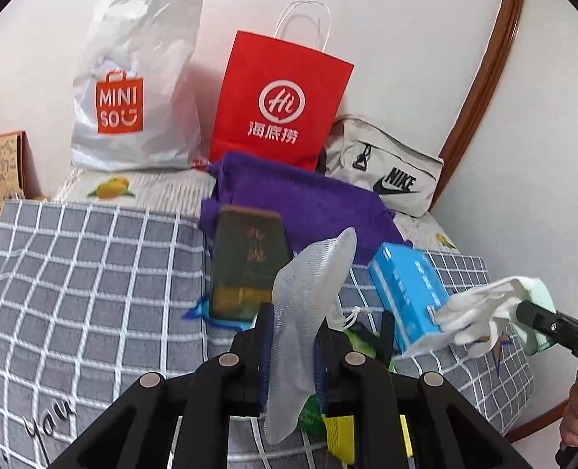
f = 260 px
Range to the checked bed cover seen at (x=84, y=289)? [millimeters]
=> 208 millimeters
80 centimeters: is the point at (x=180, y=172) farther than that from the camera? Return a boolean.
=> False
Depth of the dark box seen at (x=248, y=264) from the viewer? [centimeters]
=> 23.8 centimeters
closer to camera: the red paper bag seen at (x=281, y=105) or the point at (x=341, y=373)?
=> The point at (x=341, y=373)
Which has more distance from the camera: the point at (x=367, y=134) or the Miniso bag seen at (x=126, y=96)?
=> The point at (x=367, y=134)
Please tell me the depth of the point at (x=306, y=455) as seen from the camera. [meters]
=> 0.162 meters
